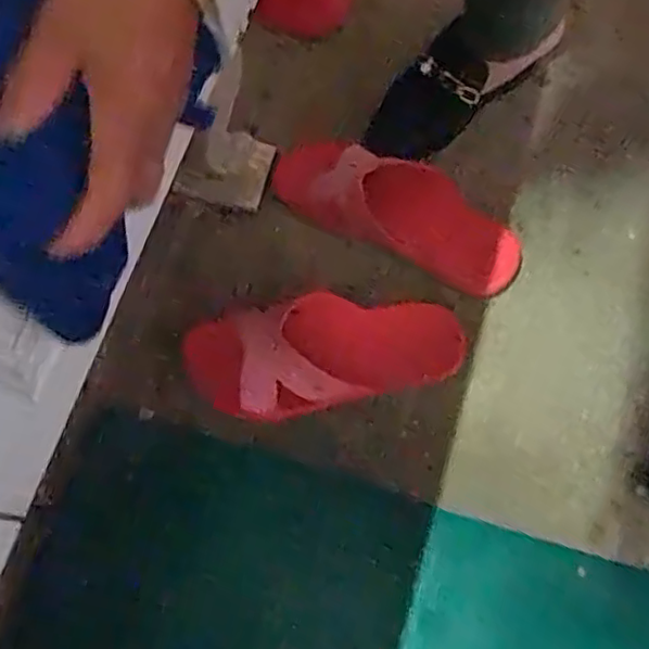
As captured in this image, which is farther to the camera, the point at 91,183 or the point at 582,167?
the point at 582,167

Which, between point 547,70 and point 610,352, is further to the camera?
point 547,70

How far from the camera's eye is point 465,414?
635 millimetres

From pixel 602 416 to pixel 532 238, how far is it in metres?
0.189

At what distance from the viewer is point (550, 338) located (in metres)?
0.655

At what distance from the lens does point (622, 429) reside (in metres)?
0.615

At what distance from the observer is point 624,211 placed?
0.717 metres

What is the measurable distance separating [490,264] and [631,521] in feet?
0.864

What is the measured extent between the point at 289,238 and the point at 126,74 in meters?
0.404

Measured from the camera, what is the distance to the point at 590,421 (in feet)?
2.037

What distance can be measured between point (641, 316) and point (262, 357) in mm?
363

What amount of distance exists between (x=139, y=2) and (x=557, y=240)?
1.691 ft

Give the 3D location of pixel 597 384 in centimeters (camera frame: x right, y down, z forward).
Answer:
(25.2, 5.6, 63.4)

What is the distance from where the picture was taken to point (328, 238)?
68.8cm

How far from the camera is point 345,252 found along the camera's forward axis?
689mm

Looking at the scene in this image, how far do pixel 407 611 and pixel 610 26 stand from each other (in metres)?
0.705

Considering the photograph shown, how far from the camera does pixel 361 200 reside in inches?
27.24

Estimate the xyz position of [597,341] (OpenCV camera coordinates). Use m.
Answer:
(0.258, 0.016, 0.651)

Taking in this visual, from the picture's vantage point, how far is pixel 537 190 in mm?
726

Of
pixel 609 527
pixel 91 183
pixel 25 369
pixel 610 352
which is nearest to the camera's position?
pixel 91 183

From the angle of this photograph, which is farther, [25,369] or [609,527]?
[609,527]

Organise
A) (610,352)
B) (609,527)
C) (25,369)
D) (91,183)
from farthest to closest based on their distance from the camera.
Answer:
(610,352) → (609,527) → (25,369) → (91,183)

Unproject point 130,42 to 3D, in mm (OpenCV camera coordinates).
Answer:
(-80, -116, 284)
